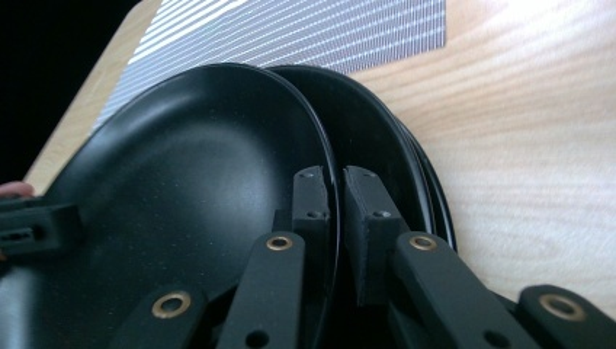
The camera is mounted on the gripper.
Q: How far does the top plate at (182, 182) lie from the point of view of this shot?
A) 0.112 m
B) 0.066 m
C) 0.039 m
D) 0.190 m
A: D
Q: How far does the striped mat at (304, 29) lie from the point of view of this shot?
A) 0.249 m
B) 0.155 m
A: A
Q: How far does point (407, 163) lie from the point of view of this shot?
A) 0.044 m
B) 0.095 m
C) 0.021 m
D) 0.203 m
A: B
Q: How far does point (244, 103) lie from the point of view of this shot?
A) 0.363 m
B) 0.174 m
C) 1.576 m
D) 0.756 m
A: B
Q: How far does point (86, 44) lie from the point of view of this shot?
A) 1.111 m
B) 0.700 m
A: A
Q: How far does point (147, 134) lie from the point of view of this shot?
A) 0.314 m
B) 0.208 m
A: B
